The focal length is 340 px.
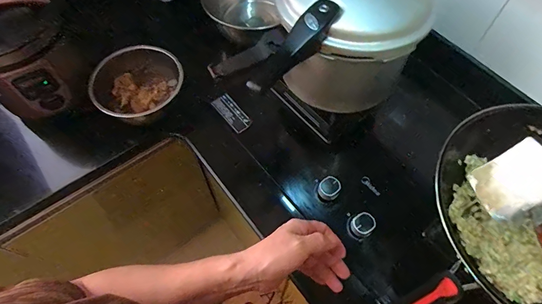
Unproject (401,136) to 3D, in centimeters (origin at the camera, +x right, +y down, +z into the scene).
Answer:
(25.6, -3.0, 67.0)

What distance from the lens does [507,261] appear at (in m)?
0.52

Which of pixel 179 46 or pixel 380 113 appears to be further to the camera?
pixel 179 46

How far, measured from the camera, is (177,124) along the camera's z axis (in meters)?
0.76

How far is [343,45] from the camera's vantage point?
518 mm

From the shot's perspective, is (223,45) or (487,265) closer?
(487,265)

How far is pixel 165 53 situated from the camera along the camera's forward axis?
0.75 m

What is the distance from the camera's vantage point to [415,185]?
0.66 metres

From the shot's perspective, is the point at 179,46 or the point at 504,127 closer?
the point at 504,127

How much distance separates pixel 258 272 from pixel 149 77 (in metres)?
0.53

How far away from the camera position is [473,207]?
580 mm

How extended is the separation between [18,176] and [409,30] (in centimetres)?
90.3

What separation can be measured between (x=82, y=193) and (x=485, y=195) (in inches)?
29.57

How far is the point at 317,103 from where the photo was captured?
25.85 inches

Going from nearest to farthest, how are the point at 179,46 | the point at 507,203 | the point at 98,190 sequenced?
the point at 507,203, the point at 98,190, the point at 179,46

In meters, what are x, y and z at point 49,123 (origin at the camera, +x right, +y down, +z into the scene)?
(-0.483, -0.062, 0.748)

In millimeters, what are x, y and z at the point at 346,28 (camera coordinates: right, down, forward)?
(115, -187, 519)

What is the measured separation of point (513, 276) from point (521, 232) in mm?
84

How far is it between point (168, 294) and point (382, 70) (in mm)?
504

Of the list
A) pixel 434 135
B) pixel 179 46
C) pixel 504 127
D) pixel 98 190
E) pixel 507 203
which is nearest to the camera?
pixel 507 203

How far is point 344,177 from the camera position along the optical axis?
2.267 feet

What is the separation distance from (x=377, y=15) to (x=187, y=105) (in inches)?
16.46

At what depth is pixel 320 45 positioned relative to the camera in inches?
20.27
